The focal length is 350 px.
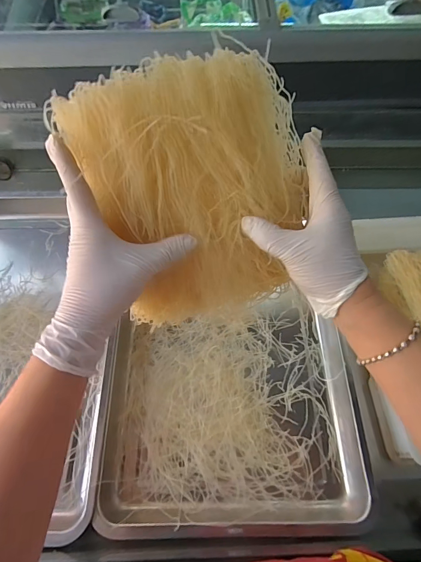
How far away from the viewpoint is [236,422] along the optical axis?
0.553 metres

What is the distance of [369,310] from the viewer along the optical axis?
0.909 feet

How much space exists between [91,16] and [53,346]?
1.811 metres

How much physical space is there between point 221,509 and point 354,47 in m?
1.713

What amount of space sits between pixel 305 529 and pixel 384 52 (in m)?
1.702

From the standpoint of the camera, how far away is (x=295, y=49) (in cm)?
142.6

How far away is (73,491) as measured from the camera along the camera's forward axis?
1.675ft

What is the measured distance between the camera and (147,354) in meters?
0.620

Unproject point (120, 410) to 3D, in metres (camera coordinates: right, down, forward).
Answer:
(-0.145, 0.208, 0.565)

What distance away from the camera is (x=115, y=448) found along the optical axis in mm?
540

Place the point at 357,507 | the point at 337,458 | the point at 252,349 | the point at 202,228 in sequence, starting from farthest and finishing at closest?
the point at 252,349
the point at 337,458
the point at 357,507
the point at 202,228

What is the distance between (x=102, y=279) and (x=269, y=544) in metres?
0.441

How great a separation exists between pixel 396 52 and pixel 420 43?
0.089 meters

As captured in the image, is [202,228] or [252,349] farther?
[252,349]

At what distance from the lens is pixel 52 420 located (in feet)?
0.836

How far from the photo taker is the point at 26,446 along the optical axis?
0.788 ft

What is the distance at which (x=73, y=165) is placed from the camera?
0.933 feet

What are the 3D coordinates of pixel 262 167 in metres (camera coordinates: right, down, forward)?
(0.043, -0.094, 0.294)

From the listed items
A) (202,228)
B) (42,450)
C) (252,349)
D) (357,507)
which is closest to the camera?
(42,450)

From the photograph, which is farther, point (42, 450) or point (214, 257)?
point (214, 257)

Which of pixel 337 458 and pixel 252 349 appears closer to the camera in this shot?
pixel 337 458

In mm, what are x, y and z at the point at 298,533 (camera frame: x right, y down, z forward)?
(120, 344, 481)

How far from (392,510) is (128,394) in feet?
1.485
